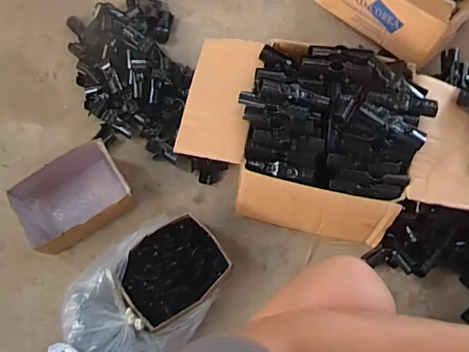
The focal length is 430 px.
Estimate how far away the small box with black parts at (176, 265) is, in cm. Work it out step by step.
Edge pixels: (123, 301), (217, 239)
True size ≈ 21.8 cm
Apparent size = √((217 - 123)² + (301 - 239)²) = 113 px
Depth = focal length × true size / apparent size = 430 × 21.8 / 113 = 83.0 cm
